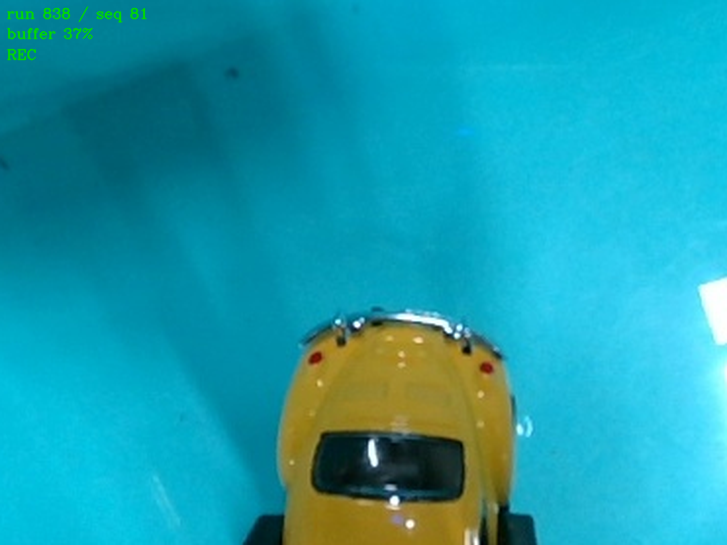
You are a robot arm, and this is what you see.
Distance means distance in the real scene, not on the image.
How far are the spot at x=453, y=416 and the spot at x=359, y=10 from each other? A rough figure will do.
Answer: Roughly 93 mm.
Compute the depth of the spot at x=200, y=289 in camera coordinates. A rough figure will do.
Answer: Roughly 189 mm.
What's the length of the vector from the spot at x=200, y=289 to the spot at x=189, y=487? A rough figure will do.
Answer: Roughly 54 mm.
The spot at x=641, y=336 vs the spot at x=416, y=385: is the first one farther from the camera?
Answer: Yes.
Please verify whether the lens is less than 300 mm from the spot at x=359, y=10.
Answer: Yes.
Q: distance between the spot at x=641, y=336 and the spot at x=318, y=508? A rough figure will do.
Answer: Roughly 90 mm.
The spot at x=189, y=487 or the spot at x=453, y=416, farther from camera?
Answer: The spot at x=189, y=487.
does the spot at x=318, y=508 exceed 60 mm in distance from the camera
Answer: Yes.
